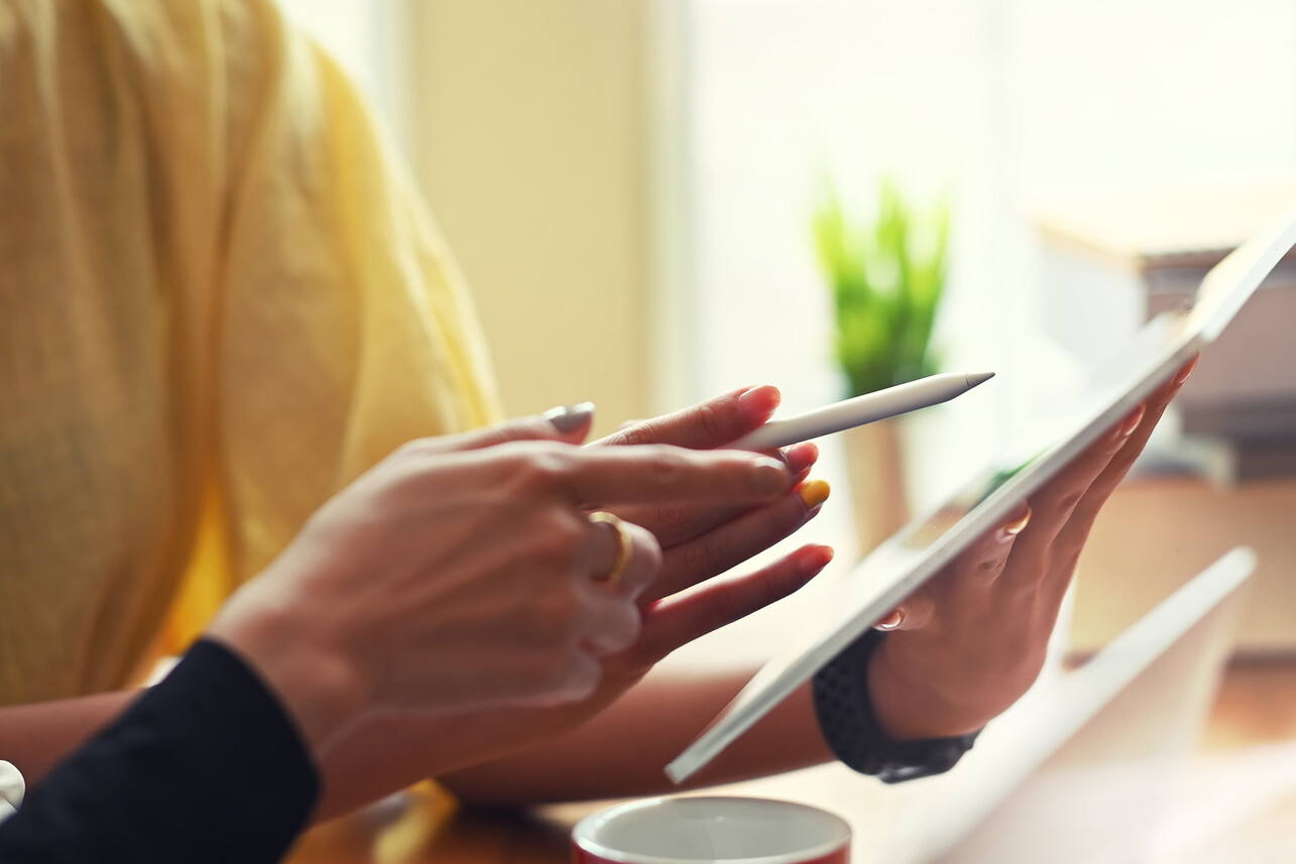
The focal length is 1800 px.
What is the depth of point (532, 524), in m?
0.347
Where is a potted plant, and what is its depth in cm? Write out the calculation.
Location: (881, 331)
Edge pixels: (873, 545), (887, 180)
Apparent size = √((887 − 873)² + (545 − 180)²) = 365 px
Physical size ≈ 25.0 cm
Distance from the camera = focal length × physical size ÷ apparent size = 1800 × 25.0 ÷ 365 = 123.3 cm
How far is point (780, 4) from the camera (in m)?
1.740
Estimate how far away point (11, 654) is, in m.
0.602
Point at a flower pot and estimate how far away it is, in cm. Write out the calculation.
Location: (876, 481)
Edge pixels: (876, 422), (876, 545)
Apparent size = 545 − 422 = 123 px
Physical size ≈ 7.4 cm
Distance from the camera = focal length × physical size ÷ apparent size = 1800 × 7.4 ÷ 123 = 108.3 cm
